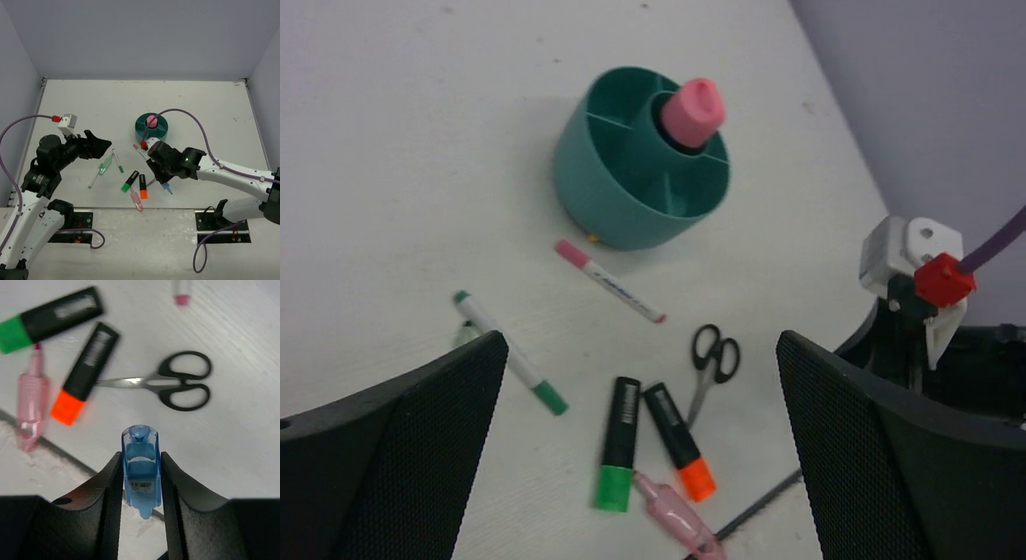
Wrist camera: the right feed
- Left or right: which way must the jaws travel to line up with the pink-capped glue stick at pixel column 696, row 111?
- right
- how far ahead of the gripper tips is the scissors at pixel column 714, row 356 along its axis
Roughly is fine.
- 17 cm
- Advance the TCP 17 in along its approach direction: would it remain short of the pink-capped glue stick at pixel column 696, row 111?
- no
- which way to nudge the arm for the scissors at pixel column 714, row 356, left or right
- right
